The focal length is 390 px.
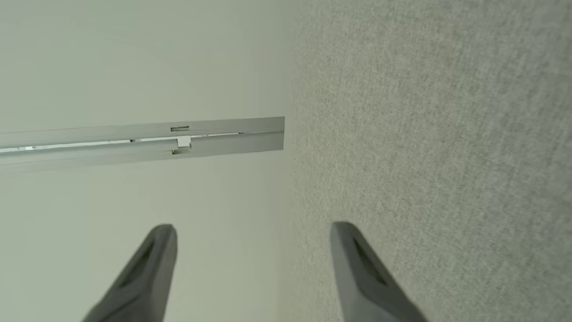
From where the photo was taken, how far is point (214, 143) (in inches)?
29.96

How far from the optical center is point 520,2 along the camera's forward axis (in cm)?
14.1

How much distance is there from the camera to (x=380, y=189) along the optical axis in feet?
0.749

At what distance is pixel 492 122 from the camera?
0.498 feet

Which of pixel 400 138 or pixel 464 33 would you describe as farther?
pixel 400 138

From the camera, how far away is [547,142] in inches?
5.18

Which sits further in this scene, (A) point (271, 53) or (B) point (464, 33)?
(A) point (271, 53)

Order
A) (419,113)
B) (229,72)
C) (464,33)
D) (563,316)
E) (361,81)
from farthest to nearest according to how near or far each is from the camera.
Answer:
1. (229,72)
2. (361,81)
3. (419,113)
4. (464,33)
5. (563,316)

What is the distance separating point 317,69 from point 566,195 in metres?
0.228

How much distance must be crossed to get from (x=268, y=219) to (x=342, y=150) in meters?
0.615

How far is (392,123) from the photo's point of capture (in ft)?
0.702

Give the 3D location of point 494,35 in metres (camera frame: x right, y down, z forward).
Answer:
(0.073, -0.044, 0.151)

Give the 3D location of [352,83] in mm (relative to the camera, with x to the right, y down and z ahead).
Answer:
(41, -48, 262)

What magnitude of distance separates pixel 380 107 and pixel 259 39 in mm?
514

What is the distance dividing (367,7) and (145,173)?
612mm

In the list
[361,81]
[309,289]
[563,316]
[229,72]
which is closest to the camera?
[563,316]

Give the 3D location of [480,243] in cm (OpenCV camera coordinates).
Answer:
(7.4, 3.2, 15.7)

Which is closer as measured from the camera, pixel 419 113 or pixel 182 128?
pixel 419 113

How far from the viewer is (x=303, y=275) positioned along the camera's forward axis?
0.391 m

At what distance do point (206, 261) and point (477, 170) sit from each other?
0.807 m

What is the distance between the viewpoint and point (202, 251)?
2.849ft

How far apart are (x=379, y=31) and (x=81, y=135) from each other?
2.069 feet

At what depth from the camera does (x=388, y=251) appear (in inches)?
8.68
